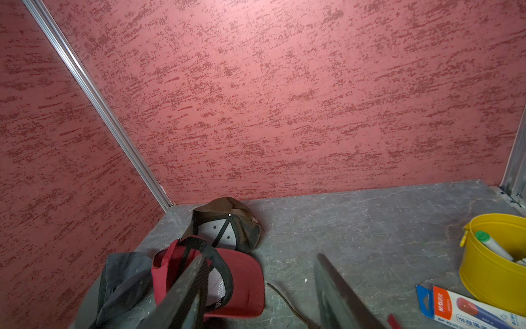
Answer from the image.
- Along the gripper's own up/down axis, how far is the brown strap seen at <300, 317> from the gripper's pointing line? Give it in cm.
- Down 33.7 cm.
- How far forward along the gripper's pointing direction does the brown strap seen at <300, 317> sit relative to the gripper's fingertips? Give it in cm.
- Around 13.9 cm.
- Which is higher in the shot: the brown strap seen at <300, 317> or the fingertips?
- The fingertips.
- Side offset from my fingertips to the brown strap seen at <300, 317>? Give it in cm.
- Right 7.5 cm.
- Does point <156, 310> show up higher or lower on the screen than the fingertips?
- Lower.
